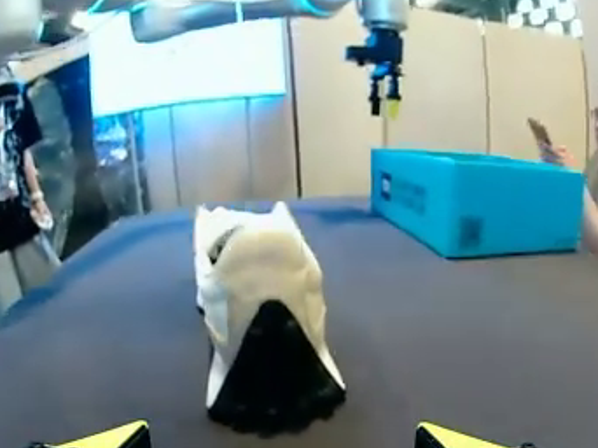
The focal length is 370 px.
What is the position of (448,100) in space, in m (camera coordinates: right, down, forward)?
(1.029, -0.897, 2.334)

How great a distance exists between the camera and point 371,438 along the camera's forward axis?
0.191m

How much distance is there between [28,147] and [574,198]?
5.535 feet

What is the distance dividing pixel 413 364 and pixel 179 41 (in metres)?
1.984

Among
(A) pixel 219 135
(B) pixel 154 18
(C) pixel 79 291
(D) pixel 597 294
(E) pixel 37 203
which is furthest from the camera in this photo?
(A) pixel 219 135

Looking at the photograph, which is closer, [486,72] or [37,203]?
[37,203]

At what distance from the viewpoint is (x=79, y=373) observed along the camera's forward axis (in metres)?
0.260

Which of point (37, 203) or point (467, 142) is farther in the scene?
point (467, 142)

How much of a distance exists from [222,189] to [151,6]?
1558 millimetres

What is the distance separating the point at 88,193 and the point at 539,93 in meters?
3.238

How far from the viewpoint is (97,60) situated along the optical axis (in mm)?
1664

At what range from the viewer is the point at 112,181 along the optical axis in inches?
85.33

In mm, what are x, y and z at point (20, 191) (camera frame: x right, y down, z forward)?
(-1012, -174, 1074)

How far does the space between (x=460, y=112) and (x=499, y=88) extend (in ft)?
1.345

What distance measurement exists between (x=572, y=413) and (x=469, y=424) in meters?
0.087

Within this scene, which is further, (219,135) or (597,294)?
(219,135)

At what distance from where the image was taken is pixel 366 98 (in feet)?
7.263

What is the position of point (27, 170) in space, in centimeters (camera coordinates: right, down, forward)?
(-104.1, -26.4, 114.5)

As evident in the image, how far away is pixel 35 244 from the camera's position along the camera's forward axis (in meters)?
1.127

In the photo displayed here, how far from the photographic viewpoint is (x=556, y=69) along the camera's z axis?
2088 millimetres

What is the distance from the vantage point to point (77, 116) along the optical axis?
6.732 feet

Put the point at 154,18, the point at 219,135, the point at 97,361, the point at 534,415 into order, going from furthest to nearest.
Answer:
the point at 219,135 → the point at 154,18 → the point at 97,361 → the point at 534,415

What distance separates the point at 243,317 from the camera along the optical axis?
194 mm
